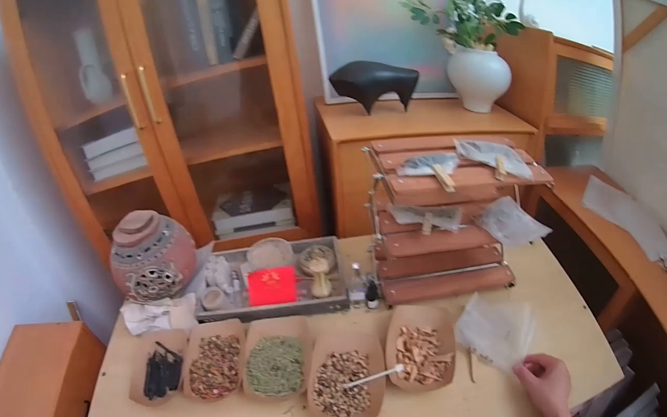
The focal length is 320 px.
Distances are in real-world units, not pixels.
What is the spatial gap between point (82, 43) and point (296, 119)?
717mm

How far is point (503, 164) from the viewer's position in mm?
460

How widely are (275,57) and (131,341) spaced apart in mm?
710

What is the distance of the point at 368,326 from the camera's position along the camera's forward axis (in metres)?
0.566

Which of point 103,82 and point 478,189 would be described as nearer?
point 478,189

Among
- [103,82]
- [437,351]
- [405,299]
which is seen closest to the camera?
[437,351]

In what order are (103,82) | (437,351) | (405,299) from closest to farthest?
1. (437,351)
2. (405,299)
3. (103,82)

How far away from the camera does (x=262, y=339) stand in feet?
1.791

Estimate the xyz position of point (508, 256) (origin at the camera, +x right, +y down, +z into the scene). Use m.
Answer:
(0.406, 0.099, 0.657)

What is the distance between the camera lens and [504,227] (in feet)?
1.723

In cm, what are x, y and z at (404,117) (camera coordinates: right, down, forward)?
(21.0, -26.8, 90.7)

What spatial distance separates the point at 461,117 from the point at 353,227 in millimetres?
474

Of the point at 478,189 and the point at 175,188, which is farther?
the point at 175,188

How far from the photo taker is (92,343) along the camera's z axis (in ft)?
2.259

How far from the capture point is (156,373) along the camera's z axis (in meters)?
0.484

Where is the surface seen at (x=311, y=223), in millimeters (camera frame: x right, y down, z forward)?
(-67, 44, 962)

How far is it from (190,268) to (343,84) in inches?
24.53

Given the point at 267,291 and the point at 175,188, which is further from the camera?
the point at 175,188

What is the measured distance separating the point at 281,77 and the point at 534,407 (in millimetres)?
847

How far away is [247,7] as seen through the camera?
0.660 m

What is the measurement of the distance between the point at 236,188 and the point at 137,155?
15.42 inches

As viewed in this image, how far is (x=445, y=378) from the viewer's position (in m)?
0.455

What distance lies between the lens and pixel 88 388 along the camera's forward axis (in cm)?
57.8
